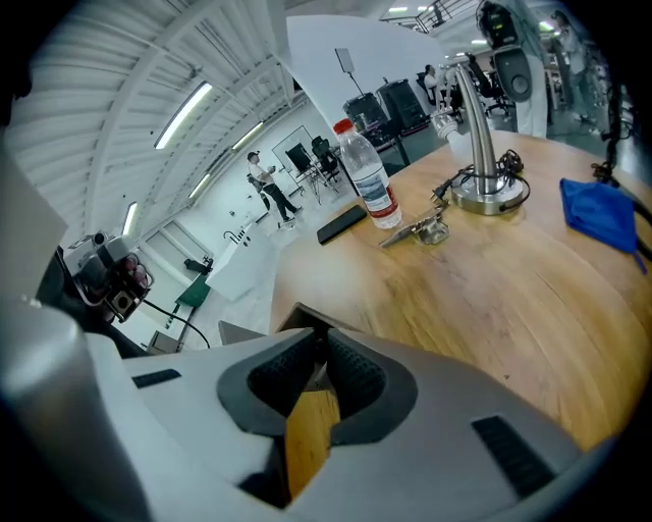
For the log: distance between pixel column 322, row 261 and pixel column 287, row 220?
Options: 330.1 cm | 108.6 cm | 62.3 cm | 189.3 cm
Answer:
330.1 cm
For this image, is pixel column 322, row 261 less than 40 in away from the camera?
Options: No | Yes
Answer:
Yes
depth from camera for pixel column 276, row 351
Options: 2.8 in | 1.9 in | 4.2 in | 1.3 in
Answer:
2.8 in
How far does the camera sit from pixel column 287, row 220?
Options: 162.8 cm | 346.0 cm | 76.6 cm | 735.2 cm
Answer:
346.0 cm
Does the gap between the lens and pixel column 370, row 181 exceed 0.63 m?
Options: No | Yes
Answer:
No
